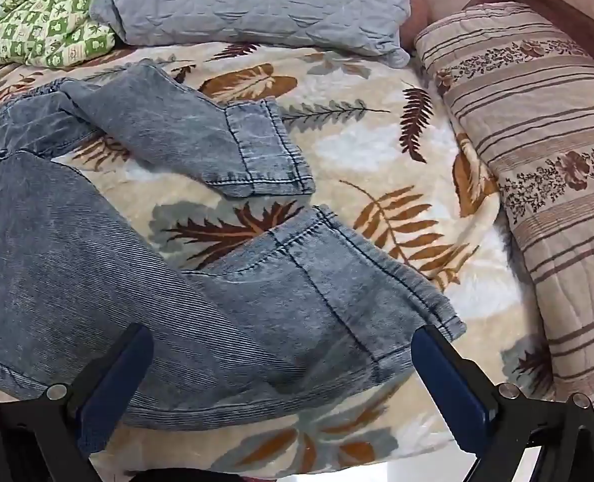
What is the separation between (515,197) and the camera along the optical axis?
292 millimetres

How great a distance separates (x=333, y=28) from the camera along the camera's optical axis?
47.3 centimetres

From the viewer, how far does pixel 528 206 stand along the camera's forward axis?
27.6 centimetres

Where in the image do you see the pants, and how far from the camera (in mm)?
[40, 263], 179 mm

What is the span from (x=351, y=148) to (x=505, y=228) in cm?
21.3

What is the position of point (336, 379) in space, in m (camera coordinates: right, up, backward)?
(0.021, -0.073, -0.150)

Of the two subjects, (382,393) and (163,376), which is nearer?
(163,376)

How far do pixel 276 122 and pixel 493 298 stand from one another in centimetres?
30.1

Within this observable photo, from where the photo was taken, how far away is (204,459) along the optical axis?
16.4 cm

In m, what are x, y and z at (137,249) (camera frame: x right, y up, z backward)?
(-0.110, -0.006, -0.194)

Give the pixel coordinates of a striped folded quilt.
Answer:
(576, 173)

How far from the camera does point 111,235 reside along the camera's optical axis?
19.5 centimetres

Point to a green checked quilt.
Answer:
[45, 23]

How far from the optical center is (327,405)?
0.631 ft

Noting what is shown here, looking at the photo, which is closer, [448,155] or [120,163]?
[120,163]

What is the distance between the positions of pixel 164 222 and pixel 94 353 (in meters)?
0.125

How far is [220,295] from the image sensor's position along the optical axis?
204 millimetres

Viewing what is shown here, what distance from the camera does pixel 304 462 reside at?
0.591 feet

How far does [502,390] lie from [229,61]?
1.693ft

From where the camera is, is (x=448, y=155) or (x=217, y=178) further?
(x=448, y=155)
